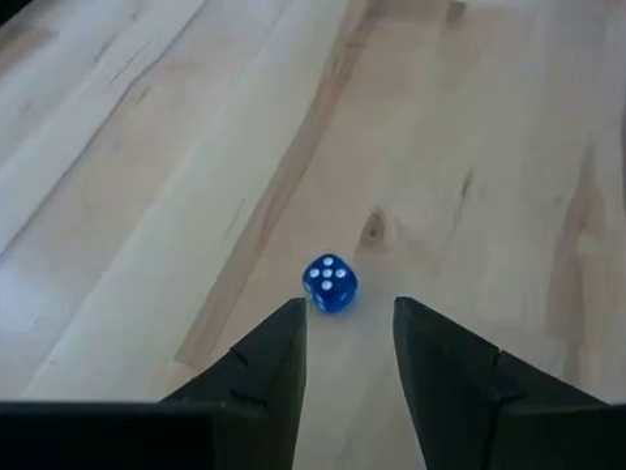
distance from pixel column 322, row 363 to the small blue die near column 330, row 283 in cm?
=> 2.5
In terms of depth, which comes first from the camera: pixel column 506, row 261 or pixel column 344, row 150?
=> pixel column 506, row 261
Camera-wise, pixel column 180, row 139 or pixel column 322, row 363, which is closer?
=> pixel column 322, row 363
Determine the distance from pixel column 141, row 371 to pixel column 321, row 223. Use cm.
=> 8.1
